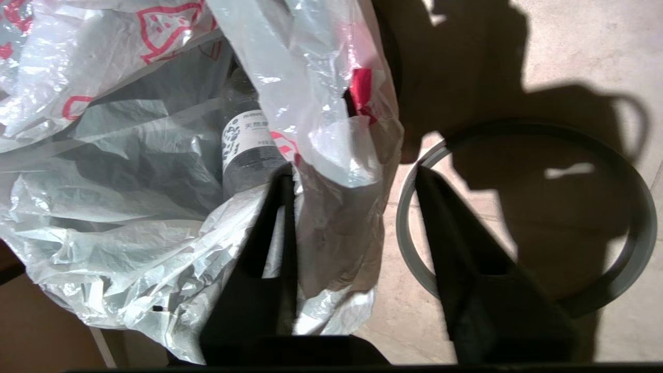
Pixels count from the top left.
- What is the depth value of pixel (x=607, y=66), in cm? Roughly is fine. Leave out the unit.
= 29
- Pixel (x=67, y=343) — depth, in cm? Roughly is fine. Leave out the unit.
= 75
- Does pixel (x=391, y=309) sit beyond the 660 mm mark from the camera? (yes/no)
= no
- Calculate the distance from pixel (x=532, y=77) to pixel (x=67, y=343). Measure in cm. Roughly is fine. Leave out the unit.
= 101
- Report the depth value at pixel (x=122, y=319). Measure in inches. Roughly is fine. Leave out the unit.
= 7
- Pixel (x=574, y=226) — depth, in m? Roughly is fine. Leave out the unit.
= 0.36
